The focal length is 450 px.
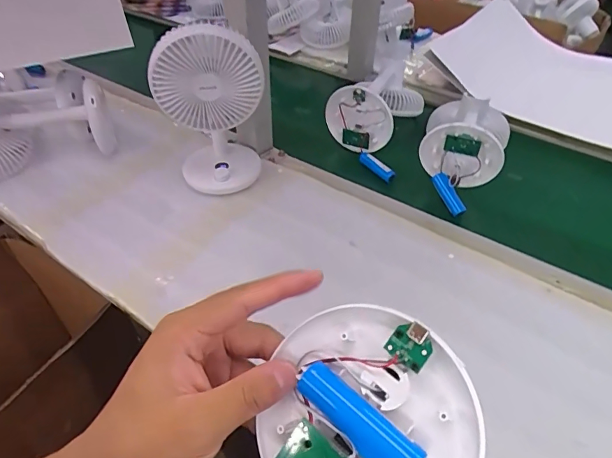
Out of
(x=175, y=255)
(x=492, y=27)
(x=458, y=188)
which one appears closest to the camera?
(x=175, y=255)

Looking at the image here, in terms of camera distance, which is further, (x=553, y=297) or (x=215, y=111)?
(x=215, y=111)

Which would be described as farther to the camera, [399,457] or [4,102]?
[4,102]

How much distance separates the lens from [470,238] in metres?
0.58

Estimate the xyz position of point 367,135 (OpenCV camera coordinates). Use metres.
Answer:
(0.096, -0.144, 0.693)

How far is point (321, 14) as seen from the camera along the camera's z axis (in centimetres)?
91.9

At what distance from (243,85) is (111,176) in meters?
0.33

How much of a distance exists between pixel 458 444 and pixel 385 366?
45 mm

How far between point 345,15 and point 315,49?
0.10m

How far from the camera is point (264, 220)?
22.45 inches

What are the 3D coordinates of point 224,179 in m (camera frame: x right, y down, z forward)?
(-0.114, -0.069, 0.626)

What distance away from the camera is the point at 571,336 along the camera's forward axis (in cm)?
45.7

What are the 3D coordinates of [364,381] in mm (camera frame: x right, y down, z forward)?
(28, 75, 219)

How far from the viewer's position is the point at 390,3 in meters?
0.90

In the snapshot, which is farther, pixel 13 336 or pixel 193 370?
pixel 13 336

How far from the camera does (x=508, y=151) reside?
712mm

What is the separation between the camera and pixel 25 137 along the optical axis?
27.60 inches

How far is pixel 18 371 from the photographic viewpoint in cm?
101.4

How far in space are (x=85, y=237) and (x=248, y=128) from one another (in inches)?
10.77

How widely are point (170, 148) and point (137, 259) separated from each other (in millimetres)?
225

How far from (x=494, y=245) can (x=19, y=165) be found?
2.388 ft

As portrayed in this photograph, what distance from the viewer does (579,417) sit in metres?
0.40

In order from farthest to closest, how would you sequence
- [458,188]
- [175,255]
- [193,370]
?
[458,188]
[175,255]
[193,370]
